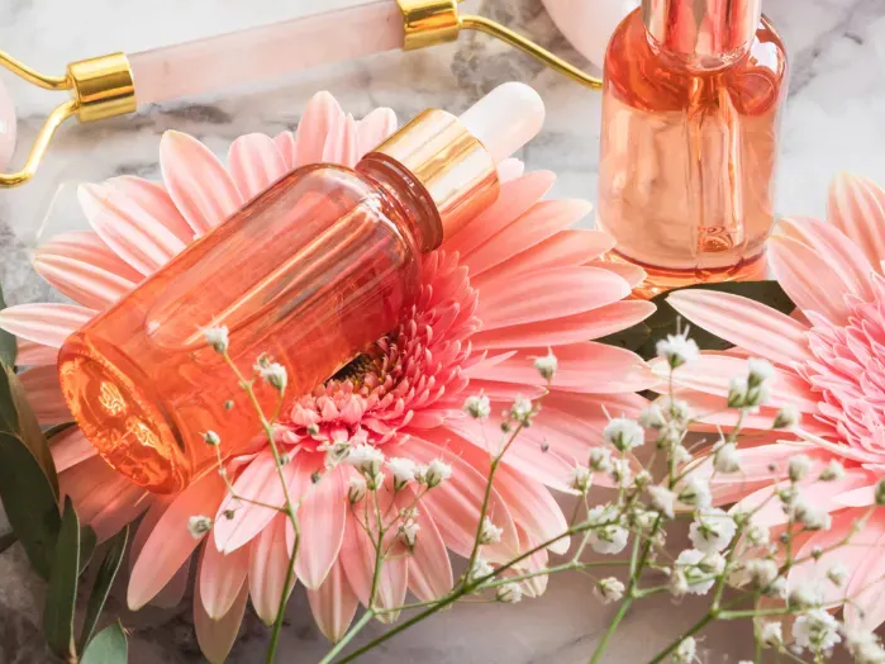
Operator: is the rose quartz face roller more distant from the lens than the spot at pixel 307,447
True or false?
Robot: true
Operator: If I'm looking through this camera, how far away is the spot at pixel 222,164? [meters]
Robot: approximately 0.474 m
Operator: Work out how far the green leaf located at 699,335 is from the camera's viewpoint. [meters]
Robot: approximately 0.462 m
